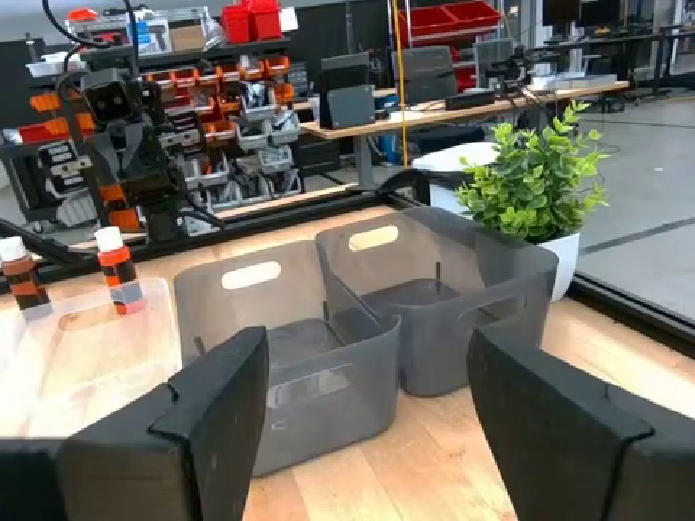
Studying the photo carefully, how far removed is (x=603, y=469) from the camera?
6.4 cm

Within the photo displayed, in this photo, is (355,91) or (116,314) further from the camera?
(355,91)

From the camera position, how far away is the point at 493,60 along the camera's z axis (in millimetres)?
3521

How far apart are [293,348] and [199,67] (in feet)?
8.295

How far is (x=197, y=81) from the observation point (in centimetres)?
249.6

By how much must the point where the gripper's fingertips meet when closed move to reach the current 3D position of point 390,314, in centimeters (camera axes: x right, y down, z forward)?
(2.5, 1.9, 22.7)

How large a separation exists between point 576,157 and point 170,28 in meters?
2.761

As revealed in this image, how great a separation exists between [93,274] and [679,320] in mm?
712

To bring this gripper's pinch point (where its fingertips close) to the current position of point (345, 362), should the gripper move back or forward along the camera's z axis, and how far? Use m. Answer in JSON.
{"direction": "forward", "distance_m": 0.187}

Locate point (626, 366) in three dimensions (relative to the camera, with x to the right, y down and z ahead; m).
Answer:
(0.211, 0.081, 0.365)

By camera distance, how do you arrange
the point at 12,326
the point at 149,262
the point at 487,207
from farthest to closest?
the point at 149,262 → the point at 12,326 → the point at 487,207

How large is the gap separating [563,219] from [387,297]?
179mm

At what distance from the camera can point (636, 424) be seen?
0.064 meters

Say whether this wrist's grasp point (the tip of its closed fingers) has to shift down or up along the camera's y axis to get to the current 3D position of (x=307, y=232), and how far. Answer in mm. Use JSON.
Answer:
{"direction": "up", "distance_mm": 66}

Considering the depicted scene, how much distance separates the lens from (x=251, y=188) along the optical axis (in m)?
2.596

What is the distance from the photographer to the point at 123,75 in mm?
552

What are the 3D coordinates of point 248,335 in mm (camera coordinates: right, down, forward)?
(-21, 16, 98)

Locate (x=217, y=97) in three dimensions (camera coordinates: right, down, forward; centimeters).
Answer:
(-70.2, -87.9, 250.1)

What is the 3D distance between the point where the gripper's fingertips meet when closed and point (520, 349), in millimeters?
34

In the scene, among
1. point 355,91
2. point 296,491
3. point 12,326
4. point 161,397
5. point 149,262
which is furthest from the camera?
point 355,91

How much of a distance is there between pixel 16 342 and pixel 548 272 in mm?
540

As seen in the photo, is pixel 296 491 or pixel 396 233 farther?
pixel 396 233

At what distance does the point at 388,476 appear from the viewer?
0.297 meters

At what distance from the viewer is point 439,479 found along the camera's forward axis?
291mm

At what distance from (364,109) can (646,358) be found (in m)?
2.286

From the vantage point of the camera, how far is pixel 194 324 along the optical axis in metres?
0.439

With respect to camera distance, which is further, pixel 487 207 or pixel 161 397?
pixel 487 207
